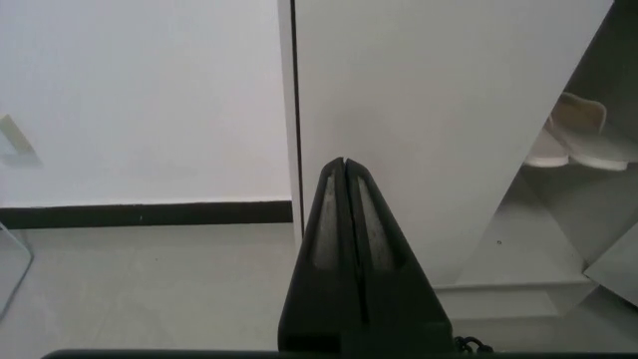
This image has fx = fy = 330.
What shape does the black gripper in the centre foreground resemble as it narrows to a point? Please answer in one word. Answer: Triangle
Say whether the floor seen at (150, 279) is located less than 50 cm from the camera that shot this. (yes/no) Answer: No.
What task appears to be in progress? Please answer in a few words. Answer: Possibly approaching a shoe cabinet
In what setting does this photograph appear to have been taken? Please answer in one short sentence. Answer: The photograph shows an indoor area with a pale floor, a white wall and a white cabinet.
